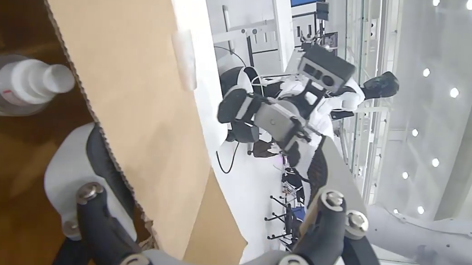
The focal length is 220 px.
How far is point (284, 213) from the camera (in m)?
4.375
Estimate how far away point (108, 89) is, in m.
0.099
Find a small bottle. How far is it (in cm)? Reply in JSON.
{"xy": [8, 85], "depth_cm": 11.7}
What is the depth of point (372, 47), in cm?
541.4
